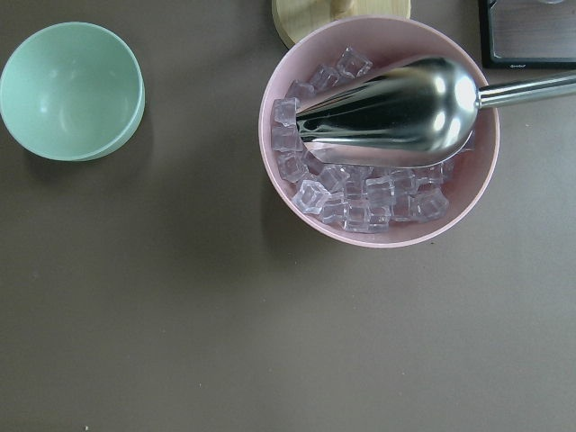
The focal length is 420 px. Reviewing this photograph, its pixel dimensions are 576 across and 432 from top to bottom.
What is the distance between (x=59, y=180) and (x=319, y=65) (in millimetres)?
290

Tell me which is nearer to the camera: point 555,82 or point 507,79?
point 555,82

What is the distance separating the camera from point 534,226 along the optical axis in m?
0.43

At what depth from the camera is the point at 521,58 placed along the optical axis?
1.445ft

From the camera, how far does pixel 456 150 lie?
1.122 feet

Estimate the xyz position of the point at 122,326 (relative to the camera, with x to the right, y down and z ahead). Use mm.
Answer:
(-166, 112, 416)

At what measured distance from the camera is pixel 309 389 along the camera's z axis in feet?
1.34

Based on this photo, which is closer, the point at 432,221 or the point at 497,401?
the point at 432,221

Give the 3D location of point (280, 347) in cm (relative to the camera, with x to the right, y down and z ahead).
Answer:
(-0.9, 13.3, 41.4)

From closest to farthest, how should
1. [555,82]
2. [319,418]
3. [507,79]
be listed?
[555,82] → [319,418] → [507,79]

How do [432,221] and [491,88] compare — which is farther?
[432,221]

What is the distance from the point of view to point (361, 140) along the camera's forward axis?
0.34 m

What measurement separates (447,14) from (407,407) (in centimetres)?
41.6

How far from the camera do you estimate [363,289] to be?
1.382ft

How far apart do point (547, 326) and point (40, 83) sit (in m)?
0.56

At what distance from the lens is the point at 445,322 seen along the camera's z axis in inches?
16.44

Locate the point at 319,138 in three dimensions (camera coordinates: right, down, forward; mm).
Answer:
(25, -65, 351)

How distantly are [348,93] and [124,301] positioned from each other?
0.29 metres

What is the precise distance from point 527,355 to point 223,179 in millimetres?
354

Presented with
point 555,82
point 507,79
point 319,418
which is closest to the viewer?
point 555,82

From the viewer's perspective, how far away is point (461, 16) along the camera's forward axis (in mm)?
456

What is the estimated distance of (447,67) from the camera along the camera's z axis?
1.079 feet

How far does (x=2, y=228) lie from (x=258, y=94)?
11.76 inches
